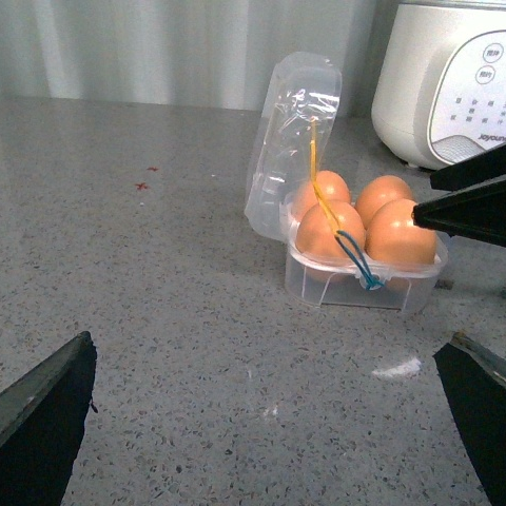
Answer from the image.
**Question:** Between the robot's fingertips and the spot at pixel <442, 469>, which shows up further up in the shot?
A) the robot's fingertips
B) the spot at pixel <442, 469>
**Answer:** A)

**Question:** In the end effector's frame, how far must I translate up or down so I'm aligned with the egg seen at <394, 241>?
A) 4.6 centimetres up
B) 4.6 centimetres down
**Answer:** B)

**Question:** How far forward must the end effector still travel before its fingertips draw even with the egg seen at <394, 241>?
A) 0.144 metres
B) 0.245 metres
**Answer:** A)

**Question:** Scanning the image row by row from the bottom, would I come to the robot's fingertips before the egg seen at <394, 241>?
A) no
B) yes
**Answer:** B)

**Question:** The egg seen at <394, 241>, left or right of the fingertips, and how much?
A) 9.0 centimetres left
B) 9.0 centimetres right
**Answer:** B)

